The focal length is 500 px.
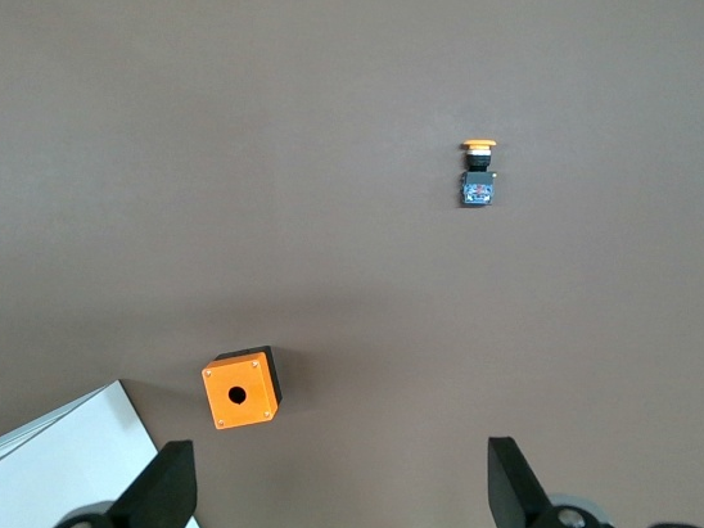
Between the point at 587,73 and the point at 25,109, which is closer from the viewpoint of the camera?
the point at 587,73

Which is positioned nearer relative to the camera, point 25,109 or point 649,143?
point 649,143

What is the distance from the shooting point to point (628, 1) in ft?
1.89

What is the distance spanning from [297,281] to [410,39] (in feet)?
1.09

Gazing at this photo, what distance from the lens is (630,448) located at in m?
0.65

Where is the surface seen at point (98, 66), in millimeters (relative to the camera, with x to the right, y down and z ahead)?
(-316, -247, 630)

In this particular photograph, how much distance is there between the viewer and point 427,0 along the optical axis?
1.946ft

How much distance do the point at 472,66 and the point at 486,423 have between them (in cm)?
45.9

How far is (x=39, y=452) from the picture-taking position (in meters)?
0.49

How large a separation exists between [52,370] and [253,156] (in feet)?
1.31

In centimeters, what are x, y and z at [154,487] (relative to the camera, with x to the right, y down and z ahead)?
(-4.9, 5.6, 12.5)

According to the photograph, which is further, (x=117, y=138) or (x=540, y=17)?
(x=117, y=138)

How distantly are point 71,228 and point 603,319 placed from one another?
70.0 centimetres

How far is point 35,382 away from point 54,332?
0.253 ft

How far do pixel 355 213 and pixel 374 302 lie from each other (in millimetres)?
117

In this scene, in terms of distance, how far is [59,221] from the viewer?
0.66 m

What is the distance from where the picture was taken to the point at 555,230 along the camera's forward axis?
61.6 cm

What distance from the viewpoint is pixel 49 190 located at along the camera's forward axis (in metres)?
0.65

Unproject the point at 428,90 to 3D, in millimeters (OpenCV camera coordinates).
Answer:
(94, -213, 606)

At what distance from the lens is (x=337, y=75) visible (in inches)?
24.08

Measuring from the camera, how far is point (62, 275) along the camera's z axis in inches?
26.27
